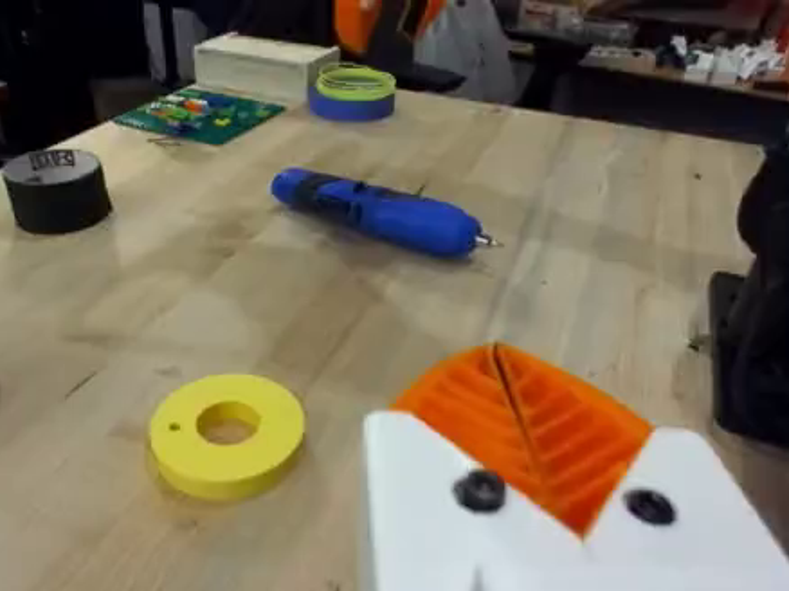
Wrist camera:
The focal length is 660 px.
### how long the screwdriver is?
218 mm.

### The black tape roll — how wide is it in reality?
82 mm.

